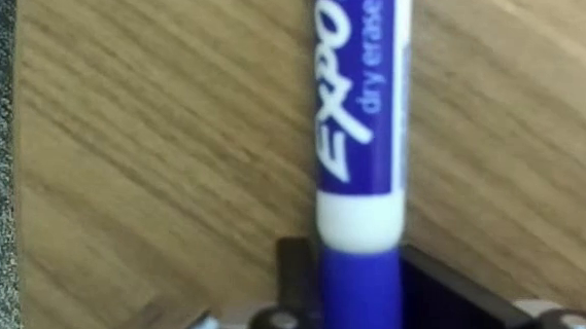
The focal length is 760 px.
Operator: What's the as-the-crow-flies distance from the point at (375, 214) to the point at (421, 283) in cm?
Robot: Best guess: 1.7 centimetres.
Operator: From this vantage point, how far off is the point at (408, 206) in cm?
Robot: Looks like 16.6 centimetres.
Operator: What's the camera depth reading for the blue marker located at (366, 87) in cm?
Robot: It's about 14.9 centimetres away.
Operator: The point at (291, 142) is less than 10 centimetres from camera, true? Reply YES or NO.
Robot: NO
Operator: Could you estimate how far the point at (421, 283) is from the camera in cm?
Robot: Somewhere near 15.6 centimetres.
